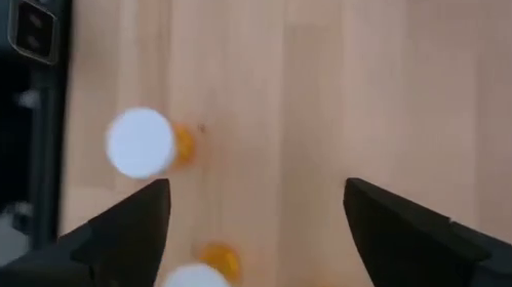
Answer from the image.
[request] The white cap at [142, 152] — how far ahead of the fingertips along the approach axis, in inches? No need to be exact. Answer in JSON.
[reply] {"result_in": 4}
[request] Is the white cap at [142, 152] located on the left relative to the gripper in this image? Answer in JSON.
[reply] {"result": true}
